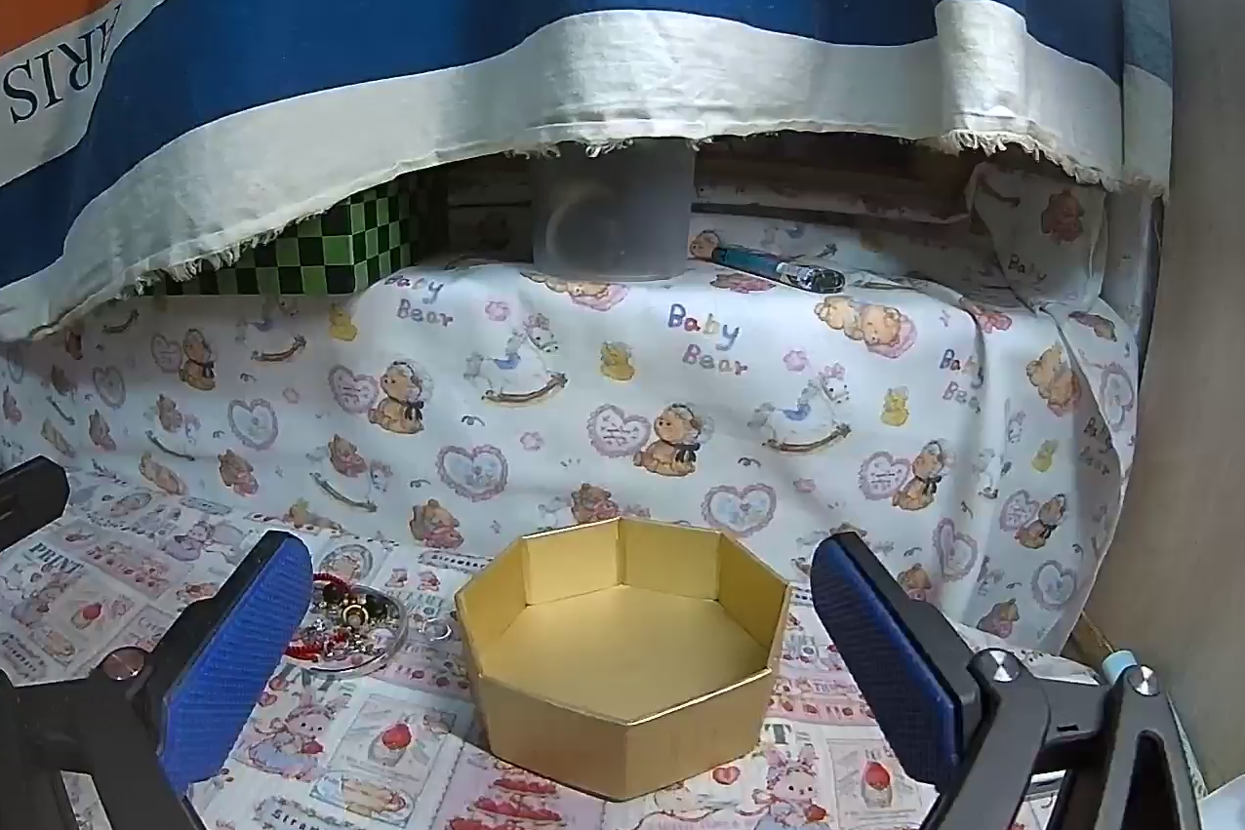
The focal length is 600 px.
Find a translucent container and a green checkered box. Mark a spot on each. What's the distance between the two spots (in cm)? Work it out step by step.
Translucent container: at (614, 213), depth ≈ 26.3 cm
Green checkered box: at (381, 230), depth ≈ 26.9 cm
Offset in the image plane ≈ 10.9 cm
Depth offset = 26.9 - 26.3 = 0.6 cm
Distance = √(offset in the image plane² + depth offset²) = √(10.9² + 0.6²) = 10.9 cm
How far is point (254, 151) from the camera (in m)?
0.19
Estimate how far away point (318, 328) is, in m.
0.28
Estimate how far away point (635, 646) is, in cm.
23.1
